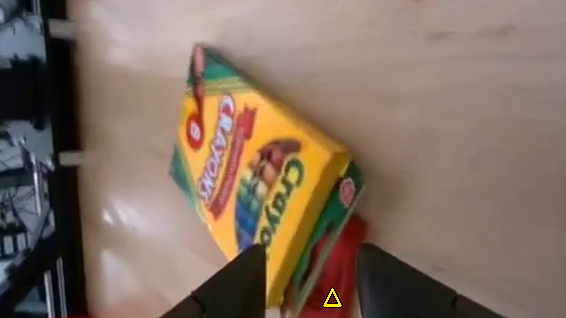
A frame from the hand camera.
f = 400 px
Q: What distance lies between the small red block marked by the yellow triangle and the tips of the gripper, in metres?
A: 0.039 m
